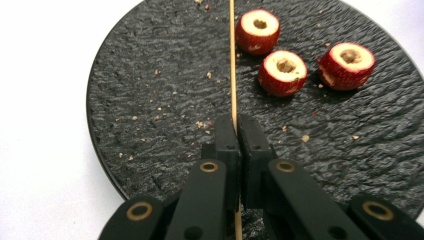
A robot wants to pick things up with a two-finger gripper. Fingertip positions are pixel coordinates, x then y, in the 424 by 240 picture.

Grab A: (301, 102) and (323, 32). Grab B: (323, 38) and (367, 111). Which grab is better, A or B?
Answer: B

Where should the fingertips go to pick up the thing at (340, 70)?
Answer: [[306, 53], [378, 94]]

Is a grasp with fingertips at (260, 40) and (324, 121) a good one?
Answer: No

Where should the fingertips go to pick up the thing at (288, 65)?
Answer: [[243, 67], [316, 94]]

